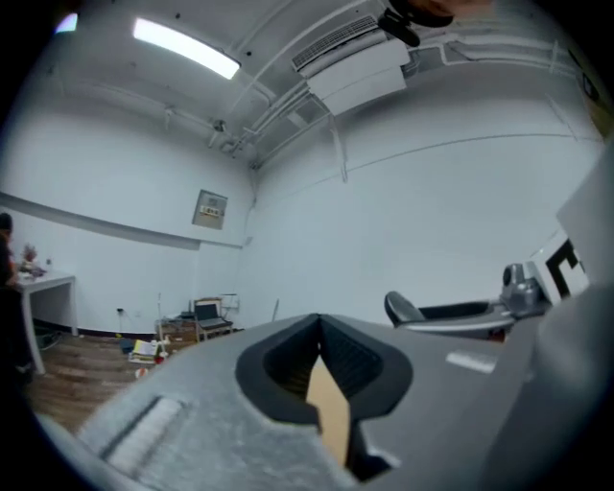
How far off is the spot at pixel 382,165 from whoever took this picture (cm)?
109.9
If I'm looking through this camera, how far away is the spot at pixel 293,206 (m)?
1.689
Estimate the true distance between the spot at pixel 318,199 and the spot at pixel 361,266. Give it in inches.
31.7
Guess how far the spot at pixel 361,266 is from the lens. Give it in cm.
109.2
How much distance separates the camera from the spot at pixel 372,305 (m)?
0.980
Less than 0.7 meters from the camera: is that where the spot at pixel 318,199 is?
No
